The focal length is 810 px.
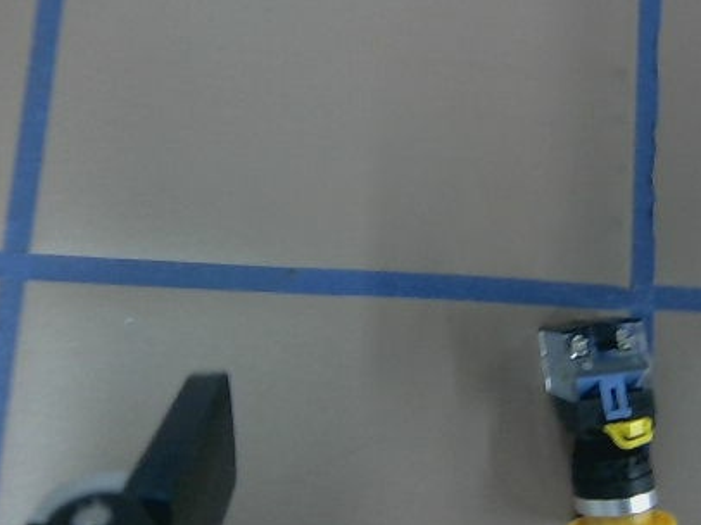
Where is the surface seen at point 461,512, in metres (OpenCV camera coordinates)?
(0.041, 0.092, 0.303)

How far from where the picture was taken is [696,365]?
0.31 meters

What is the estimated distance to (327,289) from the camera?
0.31 m

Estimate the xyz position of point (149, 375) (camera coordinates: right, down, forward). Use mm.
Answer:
(-72, 40, 302)

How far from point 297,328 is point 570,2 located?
0.17 meters

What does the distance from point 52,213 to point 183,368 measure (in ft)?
0.24

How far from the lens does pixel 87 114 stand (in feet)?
1.01

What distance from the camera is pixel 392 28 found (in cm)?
31.3

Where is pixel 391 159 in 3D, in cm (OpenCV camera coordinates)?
(1.6, -4.0, 31.0)

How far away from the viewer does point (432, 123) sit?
1.023 feet

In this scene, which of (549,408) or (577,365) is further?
(549,408)

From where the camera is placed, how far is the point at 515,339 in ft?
1.01

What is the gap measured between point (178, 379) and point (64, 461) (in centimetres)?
4.7

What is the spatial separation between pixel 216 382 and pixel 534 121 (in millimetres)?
209

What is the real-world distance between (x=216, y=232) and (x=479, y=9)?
136 millimetres

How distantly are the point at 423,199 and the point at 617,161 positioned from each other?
0.08m

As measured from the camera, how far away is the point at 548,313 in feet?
1.01

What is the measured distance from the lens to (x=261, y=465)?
0.988 ft

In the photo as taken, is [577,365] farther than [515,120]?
No

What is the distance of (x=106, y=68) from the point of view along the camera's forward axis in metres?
0.31

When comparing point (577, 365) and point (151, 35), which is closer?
point (577, 365)
